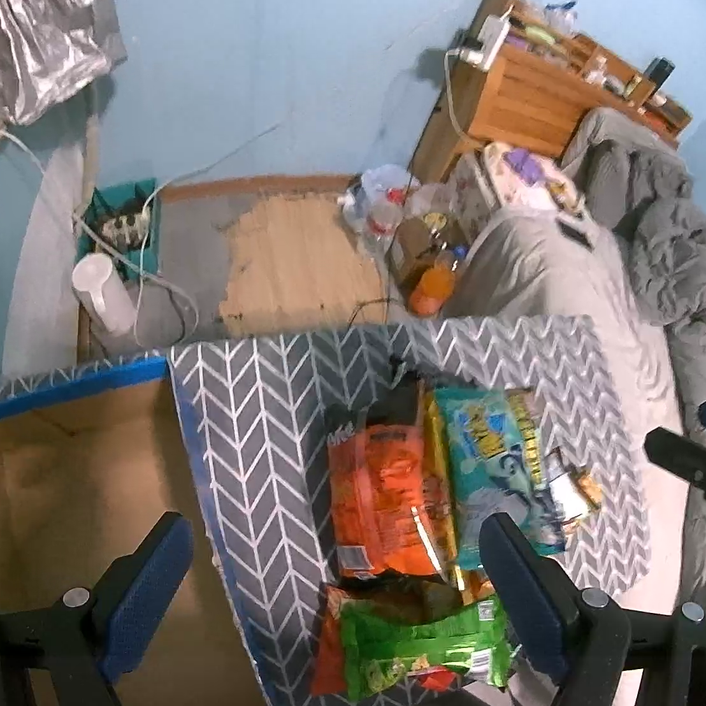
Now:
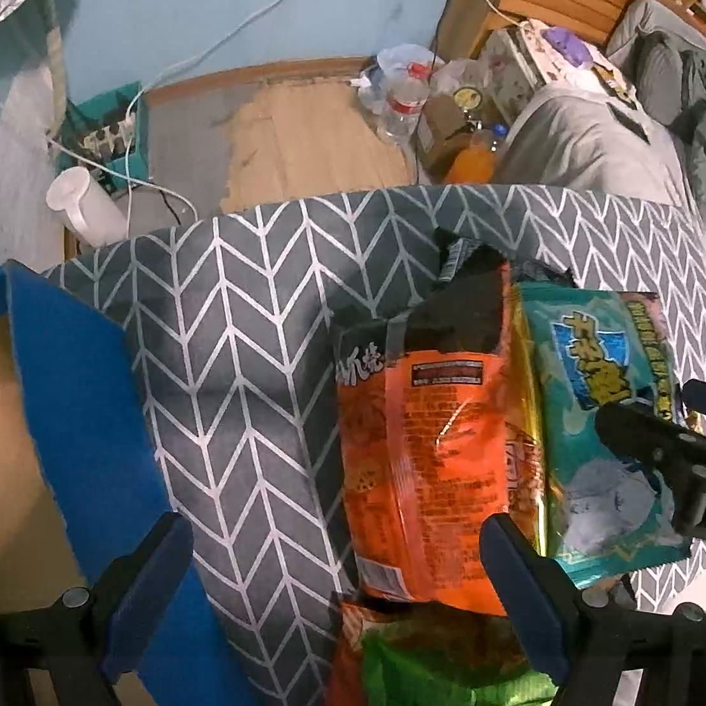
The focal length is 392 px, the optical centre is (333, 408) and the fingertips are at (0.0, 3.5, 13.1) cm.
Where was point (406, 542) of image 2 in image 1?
[367, 530]
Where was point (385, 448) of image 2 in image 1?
[356, 475]
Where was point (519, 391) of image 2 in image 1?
[430, 448]
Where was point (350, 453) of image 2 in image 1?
[336, 479]
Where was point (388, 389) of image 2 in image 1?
[357, 445]
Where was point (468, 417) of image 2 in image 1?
[399, 457]
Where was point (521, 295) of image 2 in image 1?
[435, 396]
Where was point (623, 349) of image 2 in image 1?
[502, 423]
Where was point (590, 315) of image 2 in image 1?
[482, 405]
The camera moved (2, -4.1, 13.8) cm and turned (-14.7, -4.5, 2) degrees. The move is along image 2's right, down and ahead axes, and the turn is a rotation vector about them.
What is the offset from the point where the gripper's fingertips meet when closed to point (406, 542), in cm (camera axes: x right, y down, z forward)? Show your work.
Match in image 1: (367, 530)
Lens distortion: small
With the camera's turn undone = (367, 530) rotated by (14.7, 4.5, -2) degrees = (399, 425)
Parallax in y = 425 - 542 = -117 px
Pixels from centre = 425 - 408 = 17 px
Depth = (focal length * move down - pixels from centre * move ahead) / parallax = (392 * (-4.1) - 17 * 13.8) / (-117) = (-1607.2 - 234.6) / (-117) = -1841.8 / (-117) = 15.7 cm
Right of the camera: about 3.1 cm
Down from the camera: about 5.7 cm
From the fingertips = (right, down, depth) - fingertips = (3.1, 5.7, 15.7) - (0.0, 3.5, 13.1) = (3.1, 2.2, 2.6) cm
Would the fingertips close on that exact spot? no
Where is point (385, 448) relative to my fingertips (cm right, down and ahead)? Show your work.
Match in image 1: (356, 475)
Lens distortion: small
With the camera's turn undone = (356, 475) rotated by (14.7, 4.5, -2) degrees = (387, 372)
Parallax in y = 372 - 448 = -76 px
Pixels from centre = 372 - 408 = -36 px
Depth = (focal length * move down - pixels from centre * move ahead) / parallax = (392 * (-4.1) - (-36) * 13.8) / (-76) = (-1607.2 - (-496.8)) / (-76) = -1110.4 / (-76) = 14.6 cm
Right of the camera = (x - centre x) * depth / focal length = (385 - 333) * 14.6 / 392 = 1.9 cm
Down from the camera = (y - centre y) * depth / focal length = (448 - 408) * 14.6 / 392 = 1.5 cm
From the fingertips = (right, down, depth) - fingertips = (1.9, 1.5, 14.6) - (0.0, 3.5, 13.1) = (1.9, -2.0, 1.5) cm
Would the fingertips close on that exact spot? no
